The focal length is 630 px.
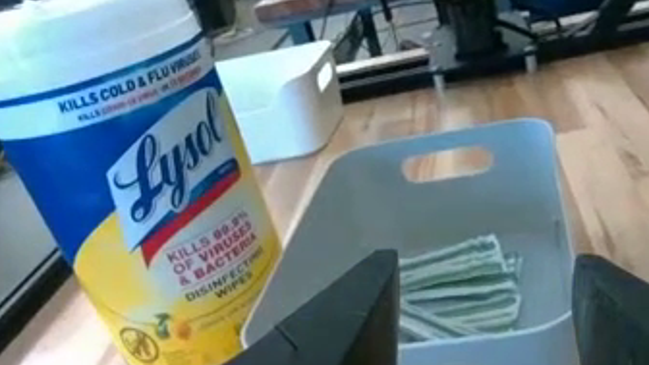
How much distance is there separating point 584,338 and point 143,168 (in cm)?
25.6

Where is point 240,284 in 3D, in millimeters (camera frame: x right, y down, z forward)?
(-43, 56, 355)

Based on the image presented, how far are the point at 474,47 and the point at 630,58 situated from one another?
174 mm

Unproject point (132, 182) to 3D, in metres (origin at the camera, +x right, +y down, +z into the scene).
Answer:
(-0.088, 0.000, 0.317)

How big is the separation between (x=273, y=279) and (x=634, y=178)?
0.274 m

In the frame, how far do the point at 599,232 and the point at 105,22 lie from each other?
0.980 ft

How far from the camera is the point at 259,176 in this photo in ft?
2.087

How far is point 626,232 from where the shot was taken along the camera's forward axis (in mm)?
365

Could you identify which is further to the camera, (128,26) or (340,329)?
(128,26)

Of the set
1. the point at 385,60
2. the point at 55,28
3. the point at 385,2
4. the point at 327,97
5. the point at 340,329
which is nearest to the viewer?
the point at 340,329

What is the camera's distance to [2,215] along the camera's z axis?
149.07 inches

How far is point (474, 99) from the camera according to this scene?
0.648 m

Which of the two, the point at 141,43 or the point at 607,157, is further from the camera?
the point at 607,157

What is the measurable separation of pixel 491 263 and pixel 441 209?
0.181 ft

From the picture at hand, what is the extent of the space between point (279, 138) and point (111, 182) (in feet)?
1.115

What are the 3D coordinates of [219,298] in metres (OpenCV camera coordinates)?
(-0.054, 0.062, 0.350)

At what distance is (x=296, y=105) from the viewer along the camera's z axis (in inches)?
24.89

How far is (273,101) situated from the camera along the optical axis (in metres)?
0.625

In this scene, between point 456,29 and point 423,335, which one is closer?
point 423,335

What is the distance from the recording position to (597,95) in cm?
56.2

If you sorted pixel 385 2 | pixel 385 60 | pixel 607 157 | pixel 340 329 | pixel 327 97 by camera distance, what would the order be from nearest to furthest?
1. pixel 340 329
2. pixel 607 157
3. pixel 327 97
4. pixel 385 60
5. pixel 385 2

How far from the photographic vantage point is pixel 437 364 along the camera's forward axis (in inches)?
8.72

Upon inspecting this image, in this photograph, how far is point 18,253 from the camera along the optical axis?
10.623ft
